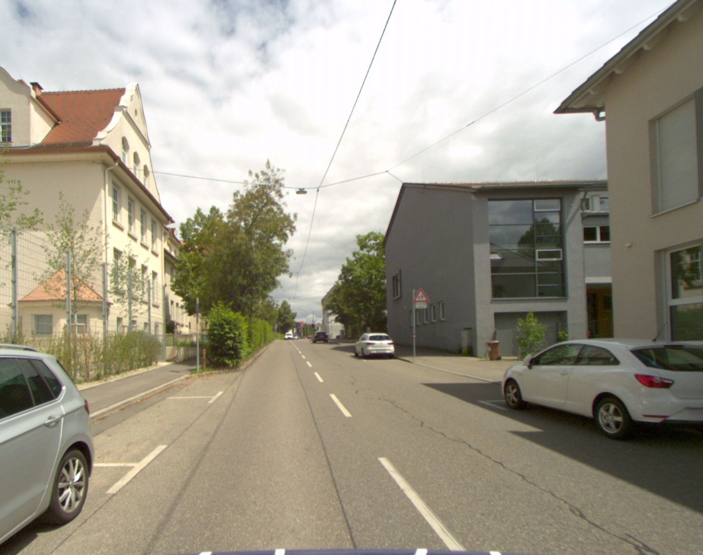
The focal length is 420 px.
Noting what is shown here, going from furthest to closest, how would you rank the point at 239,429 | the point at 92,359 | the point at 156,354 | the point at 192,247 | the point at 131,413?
the point at 192,247 > the point at 156,354 > the point at 92,359 > the point at 131,413 > the point at 239,429

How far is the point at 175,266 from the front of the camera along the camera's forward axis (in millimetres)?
43349

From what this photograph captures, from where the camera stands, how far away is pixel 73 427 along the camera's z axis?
337cm

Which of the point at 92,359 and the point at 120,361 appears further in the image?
the point at 120,361

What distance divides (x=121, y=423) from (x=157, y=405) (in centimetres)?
212

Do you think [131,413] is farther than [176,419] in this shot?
Yes

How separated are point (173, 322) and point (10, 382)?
4272 centimetres

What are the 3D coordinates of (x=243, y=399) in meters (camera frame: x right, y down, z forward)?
(-2.93, 3.23, 10.69)

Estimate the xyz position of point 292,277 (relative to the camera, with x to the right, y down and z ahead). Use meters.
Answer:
(-3.80, -0.05, 25.91)

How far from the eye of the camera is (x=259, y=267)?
68.0 ft

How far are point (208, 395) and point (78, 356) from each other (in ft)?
12.7

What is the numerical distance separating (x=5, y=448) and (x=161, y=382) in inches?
468

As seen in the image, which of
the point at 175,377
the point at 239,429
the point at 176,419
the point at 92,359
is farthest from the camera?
the point at 175,377

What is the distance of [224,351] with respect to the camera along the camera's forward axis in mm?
16722

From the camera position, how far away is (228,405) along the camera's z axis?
9806 millimetres

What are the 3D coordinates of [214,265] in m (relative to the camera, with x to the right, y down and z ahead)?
(-7.20, -0.69, 21.19)

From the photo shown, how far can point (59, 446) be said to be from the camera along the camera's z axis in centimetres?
302

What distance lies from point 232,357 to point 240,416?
29.4 feet

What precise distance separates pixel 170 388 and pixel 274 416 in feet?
19.6

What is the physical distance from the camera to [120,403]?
9314mm

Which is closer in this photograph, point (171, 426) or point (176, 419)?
point (171, 426)

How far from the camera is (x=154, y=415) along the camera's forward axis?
28.2ft

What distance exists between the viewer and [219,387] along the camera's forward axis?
13126 millimetres
